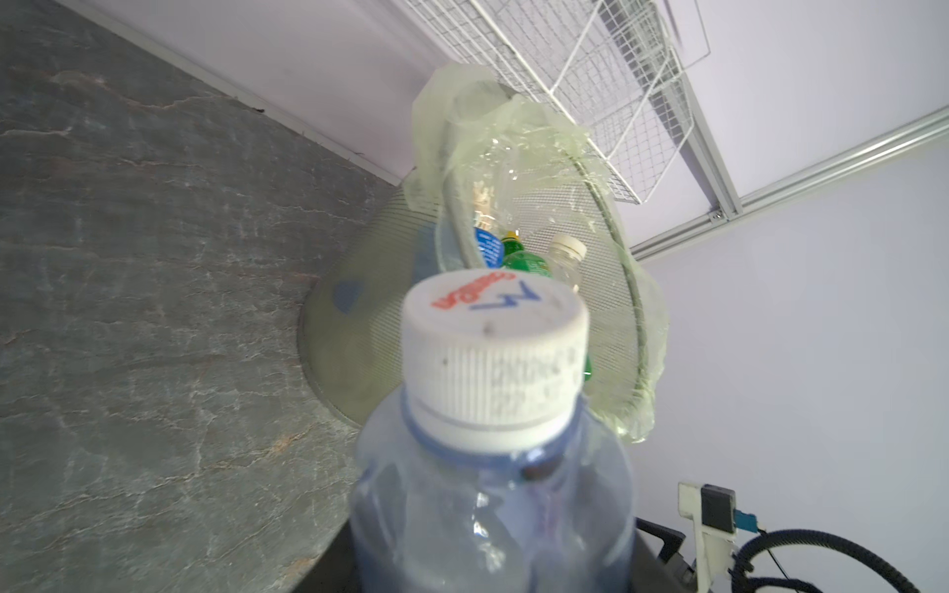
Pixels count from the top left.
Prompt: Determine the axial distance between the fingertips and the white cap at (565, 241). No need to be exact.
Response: Something like 30 centimeters.

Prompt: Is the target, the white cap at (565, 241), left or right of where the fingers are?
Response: For the white cap at (565, 241), it's right.

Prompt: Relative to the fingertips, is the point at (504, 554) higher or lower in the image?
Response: The point at (504, 554) is lower in the image.

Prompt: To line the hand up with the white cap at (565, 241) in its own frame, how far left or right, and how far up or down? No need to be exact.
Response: Shift 10 centimeters to the right and 3 centimeters down.

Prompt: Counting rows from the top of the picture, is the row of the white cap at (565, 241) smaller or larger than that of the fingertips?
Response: The row number is smaller for the white cap at (565, 241).

